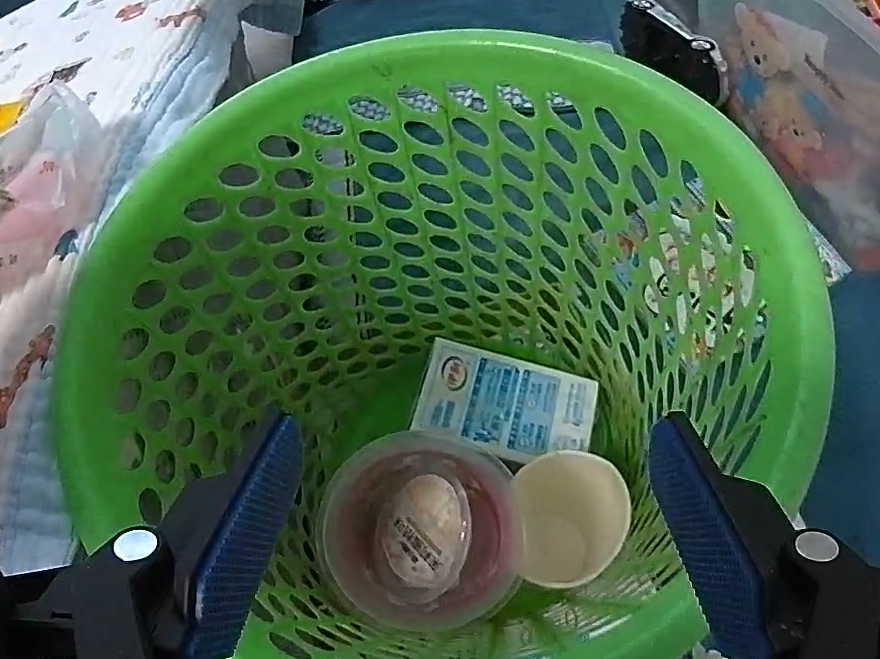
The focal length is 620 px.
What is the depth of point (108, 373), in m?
0.194
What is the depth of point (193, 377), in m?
0.250
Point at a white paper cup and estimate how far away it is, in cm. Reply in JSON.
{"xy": [572, 499], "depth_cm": 30.7}
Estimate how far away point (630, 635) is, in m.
0.127
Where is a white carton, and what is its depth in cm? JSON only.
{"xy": [517, 409], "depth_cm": 36.0}
